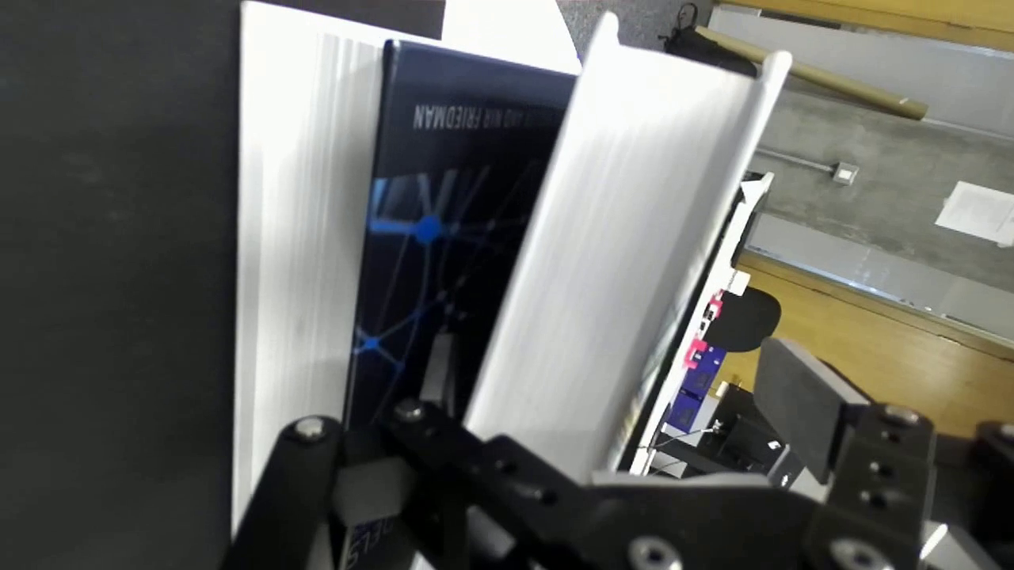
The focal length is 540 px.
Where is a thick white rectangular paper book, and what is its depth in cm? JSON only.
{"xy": [667, 113], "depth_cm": 12.2}
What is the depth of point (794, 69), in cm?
300.2
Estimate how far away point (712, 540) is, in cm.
8.0
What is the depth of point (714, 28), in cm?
320.6
